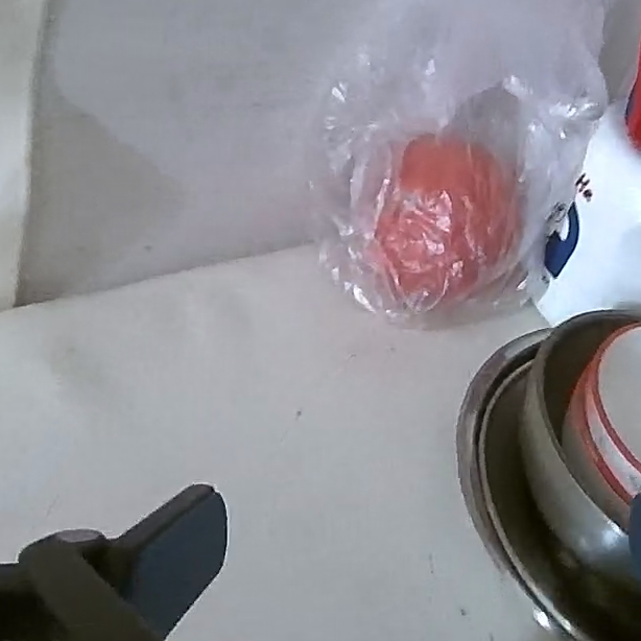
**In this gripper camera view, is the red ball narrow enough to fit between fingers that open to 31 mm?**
No

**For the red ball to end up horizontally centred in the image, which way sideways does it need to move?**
Left

